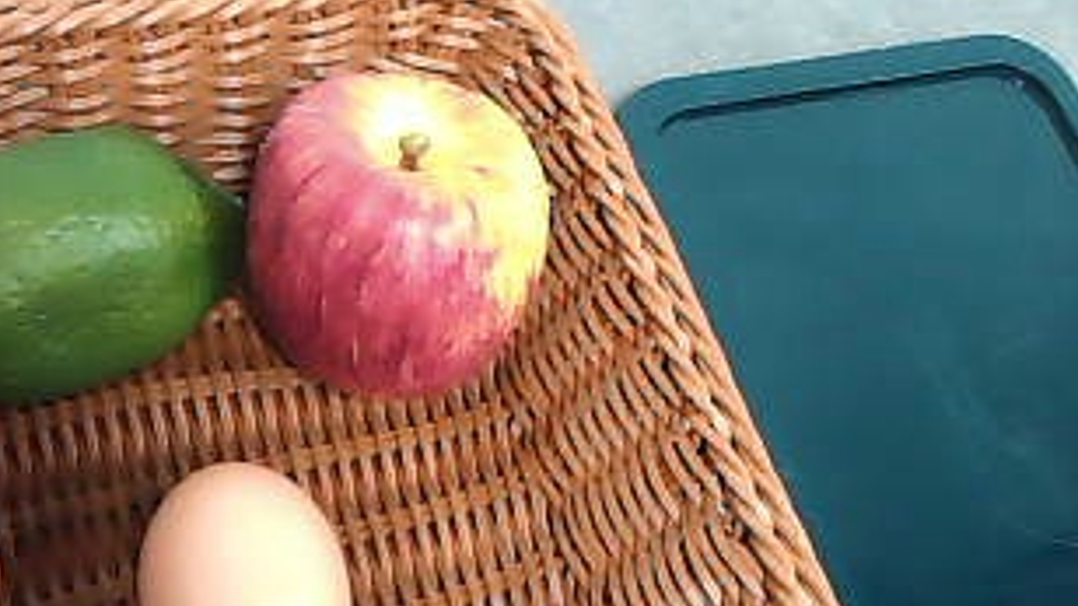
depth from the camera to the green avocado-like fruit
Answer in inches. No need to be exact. approx. 13 in
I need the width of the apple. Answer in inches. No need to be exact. approx. 3 in
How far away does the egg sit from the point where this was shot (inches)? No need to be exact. approx. 13 in
